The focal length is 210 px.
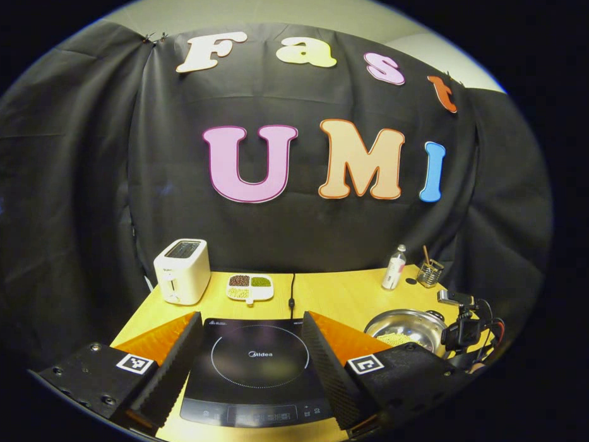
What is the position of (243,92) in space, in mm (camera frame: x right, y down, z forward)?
(-142, -488, 530)

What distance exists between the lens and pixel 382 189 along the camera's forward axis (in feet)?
2.182

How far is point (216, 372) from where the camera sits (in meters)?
0.252

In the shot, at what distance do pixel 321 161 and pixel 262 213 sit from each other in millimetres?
273

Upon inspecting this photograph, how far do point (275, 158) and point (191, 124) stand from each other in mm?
320

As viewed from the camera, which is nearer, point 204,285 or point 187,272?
point 187,272

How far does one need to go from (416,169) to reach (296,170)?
48.3 cm

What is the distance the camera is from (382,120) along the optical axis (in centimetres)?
59.8

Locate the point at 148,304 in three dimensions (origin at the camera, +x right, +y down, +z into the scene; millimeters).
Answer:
(-434, 296, 447)

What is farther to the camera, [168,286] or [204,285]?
[204,285]

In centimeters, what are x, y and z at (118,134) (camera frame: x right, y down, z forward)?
(-59.9, -37.3, 45.1)

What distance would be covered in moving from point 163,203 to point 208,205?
173 mm

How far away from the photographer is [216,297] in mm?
560

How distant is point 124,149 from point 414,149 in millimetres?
1096

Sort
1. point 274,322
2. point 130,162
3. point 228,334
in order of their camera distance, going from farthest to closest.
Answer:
point 130,162
point 274,322
point 228,334

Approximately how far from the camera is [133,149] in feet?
1.705

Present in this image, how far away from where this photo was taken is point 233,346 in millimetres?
332

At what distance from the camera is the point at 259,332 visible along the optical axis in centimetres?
38.5

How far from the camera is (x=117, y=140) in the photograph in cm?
45.2

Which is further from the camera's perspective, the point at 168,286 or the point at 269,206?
the point at 269,206

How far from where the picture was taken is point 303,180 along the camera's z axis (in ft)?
2.097

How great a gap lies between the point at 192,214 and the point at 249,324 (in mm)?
457

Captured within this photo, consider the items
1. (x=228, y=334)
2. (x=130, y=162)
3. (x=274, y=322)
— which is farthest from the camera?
(x=130, y=162)
